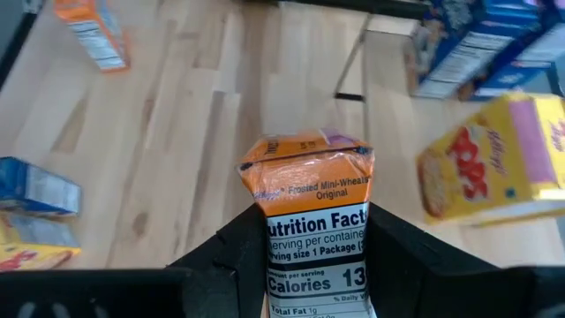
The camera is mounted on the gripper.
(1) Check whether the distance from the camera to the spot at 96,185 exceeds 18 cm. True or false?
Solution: True
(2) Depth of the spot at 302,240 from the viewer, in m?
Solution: Estimated at 0.082 m.
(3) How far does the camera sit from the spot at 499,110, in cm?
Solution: Estimated at 19.3 cm.
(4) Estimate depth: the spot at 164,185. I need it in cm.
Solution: Maybe 41.0 cm.
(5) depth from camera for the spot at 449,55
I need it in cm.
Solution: The camera is 25.7 cm from the spot at 449,55.
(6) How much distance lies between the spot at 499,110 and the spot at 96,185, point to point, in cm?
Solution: Straight line: 46.9 cm.
